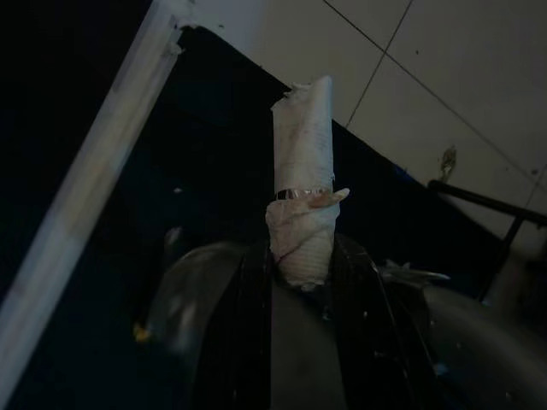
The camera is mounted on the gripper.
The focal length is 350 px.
> What's the camera's distance to the crumpled paper roll at (301, 179)? A rough figure will do. Tell me briefly.
I'd estimate 10 centimeters.
> how far the crumpled paper roll at (301, 179) from pixel (326, 202)
A rough figure will do. Tell me briefly.
1 centimeter or so.
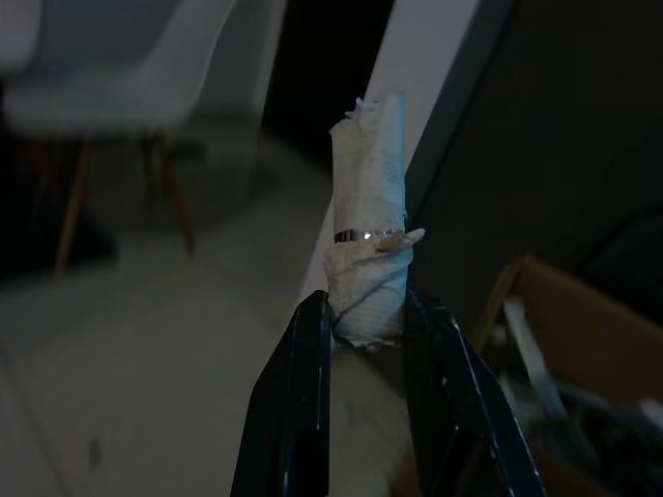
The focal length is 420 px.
> What's the camera's distance to the rolled white paper scrap at (368, 250)? A rough figure will do. Tell me briefly.
I'd estimate 10 centimeters.
> how far pixel (292, 415) from the rolled white paper scrap at (368, 250)
A rough figure will do. Tell me briefly.
4 centimeters or so.
